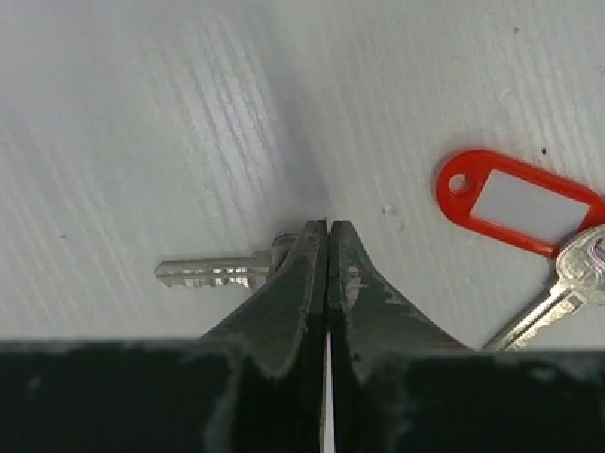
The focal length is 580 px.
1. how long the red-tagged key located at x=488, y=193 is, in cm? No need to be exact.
About 4 centimeters.
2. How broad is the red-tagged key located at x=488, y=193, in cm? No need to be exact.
About 2 centimeters.
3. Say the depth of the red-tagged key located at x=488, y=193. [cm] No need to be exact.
About 15 centimeters.
